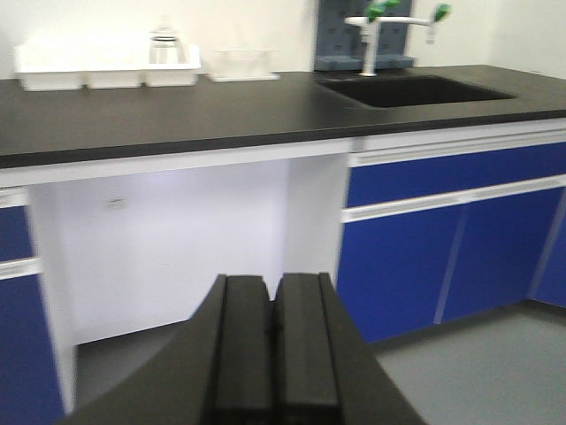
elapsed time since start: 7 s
Q1. Of the sink at (415, 91) and the spot at (257, 341), which sits deeper in the scene?
A1. the sink at (415, 91)

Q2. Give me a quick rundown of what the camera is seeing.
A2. It's a lab-style bench with a dark countertop, white panels and blue cabinet fronts, standing on a grey floor. A white tray and some other items sit along the back of the counter, with a dark basin and green-handled fixtures on the right. The dark gripper is in the foreground at the bottom.

Q3. Which is at less depth: the spot at (212, 194) or the spot at (361, 142)?
A3. the spot at (361, 142)

Q4. Which is nearest the camera out of the spot at (413, 31) and the spot at (406, 248)?
A4. the spot at (406, 248)

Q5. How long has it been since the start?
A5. 7 seconds

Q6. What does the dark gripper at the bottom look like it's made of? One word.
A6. Plastic

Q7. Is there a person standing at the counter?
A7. No, nobody is in view.

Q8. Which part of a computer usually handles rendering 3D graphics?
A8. The GPU

